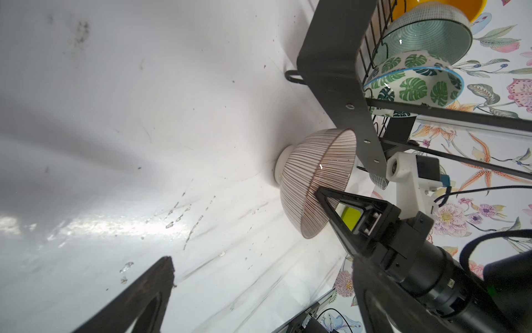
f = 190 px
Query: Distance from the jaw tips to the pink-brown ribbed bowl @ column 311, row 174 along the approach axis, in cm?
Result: 7.3 cm
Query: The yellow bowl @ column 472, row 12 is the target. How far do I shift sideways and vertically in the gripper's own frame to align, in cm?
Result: right 28.8 cm and up 14.4 cm
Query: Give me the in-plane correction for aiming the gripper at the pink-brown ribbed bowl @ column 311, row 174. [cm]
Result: right 4.2 cm and up 1.0 cm
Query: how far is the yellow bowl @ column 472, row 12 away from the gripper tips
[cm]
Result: 40.6 cm
